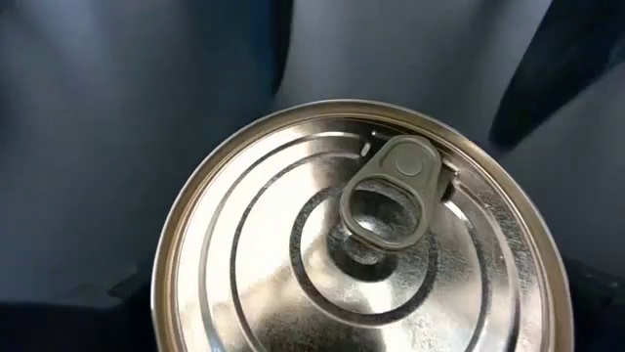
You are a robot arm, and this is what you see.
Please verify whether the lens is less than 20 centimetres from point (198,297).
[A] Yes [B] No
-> A
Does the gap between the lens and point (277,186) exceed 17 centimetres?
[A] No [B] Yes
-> A
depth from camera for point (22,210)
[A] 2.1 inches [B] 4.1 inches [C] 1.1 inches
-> B
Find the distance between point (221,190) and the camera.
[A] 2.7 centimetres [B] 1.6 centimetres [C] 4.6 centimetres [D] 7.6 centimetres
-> D
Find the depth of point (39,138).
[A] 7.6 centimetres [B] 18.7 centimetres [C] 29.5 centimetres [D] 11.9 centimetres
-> D
